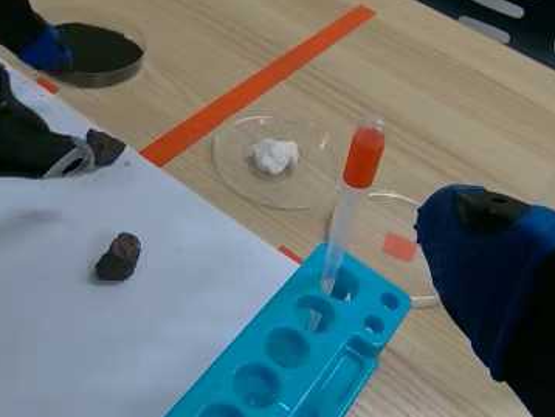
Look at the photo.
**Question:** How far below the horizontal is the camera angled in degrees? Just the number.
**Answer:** 47

